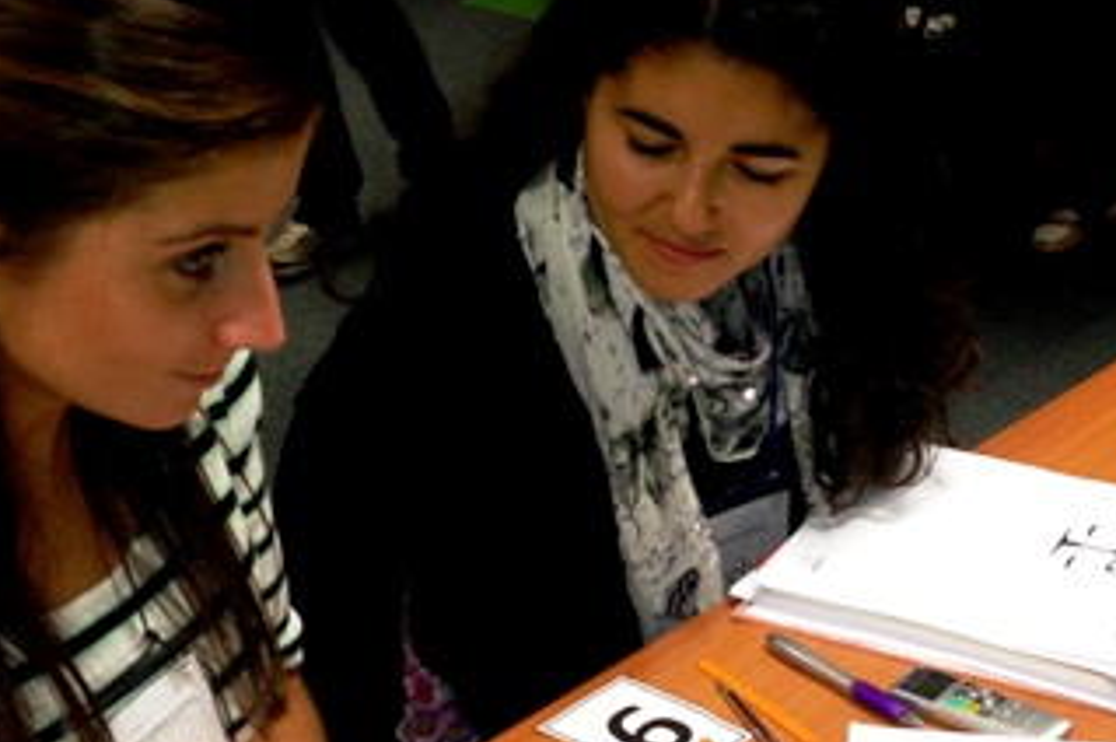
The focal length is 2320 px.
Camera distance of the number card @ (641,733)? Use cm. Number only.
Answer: 111.7
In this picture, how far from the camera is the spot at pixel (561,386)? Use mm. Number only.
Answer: 1334
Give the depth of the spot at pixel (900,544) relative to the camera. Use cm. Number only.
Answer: 126.6
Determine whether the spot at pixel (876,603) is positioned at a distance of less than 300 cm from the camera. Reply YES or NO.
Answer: YES.
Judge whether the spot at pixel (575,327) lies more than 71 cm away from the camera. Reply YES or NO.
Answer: YES.
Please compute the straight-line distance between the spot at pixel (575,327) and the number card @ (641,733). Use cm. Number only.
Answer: 30.5
